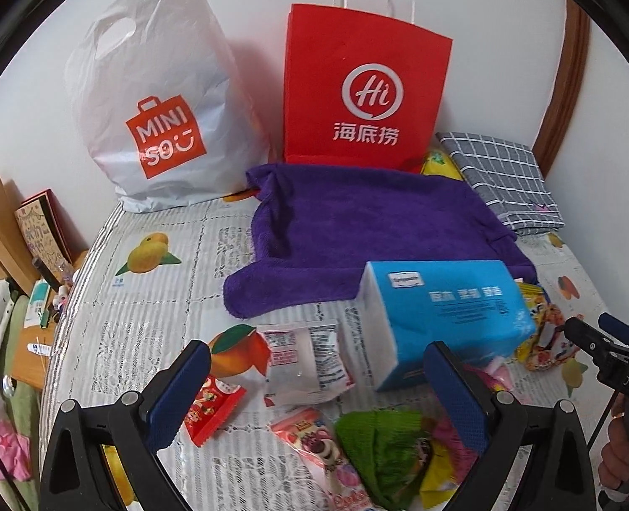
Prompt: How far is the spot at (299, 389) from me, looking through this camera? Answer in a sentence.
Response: The depth is 16.4 cm.

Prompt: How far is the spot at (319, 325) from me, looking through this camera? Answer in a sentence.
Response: The depth is 21.3 cm.

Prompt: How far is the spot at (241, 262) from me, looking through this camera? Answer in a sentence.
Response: The depth is 26.2 cm.

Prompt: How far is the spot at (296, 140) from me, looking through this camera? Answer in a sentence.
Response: The depth is 33.6 cm.

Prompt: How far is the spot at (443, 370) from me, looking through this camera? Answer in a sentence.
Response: The depth is 8.4 cm.

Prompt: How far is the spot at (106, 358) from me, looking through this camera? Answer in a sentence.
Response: The depth is 16.7 cm.

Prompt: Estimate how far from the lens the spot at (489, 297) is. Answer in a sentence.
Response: That's 17.7 cm.

